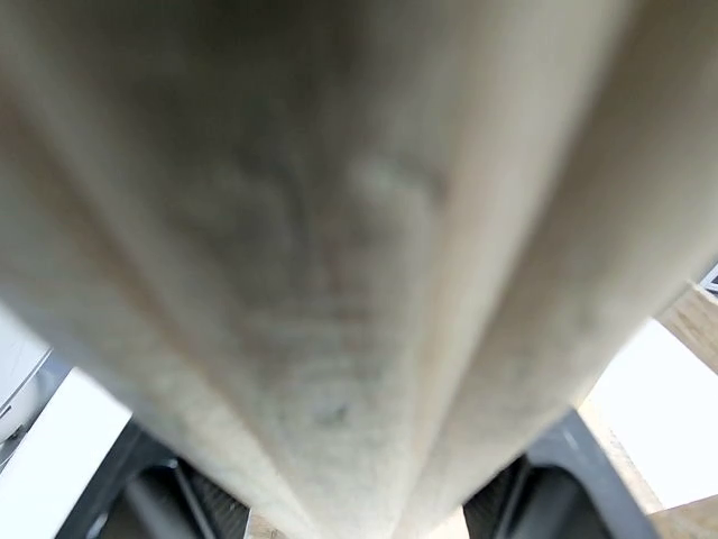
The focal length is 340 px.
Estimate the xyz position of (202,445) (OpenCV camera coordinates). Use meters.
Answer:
(-0.025, 0.025, 0.056)

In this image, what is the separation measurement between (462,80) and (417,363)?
0.04 m

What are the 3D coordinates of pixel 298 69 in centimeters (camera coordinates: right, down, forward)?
(-0.6, -2.3, 3.5)

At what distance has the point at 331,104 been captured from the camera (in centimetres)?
3.6

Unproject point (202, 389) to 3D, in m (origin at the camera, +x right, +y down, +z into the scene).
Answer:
(-0.023, 0.015, 0.051)

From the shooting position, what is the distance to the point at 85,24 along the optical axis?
3.3cm

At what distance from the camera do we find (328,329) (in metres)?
0.05

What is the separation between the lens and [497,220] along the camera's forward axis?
0.04 m

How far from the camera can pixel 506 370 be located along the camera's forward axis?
0.05 metres

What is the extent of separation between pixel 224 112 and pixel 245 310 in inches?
0.92

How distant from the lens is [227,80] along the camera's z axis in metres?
0.04

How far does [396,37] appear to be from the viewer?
0.110ft

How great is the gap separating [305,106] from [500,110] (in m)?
0.02

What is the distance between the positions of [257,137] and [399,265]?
22 mm

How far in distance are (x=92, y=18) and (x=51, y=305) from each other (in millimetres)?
35

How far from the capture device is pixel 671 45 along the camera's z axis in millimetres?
33

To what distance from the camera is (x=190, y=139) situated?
38mm
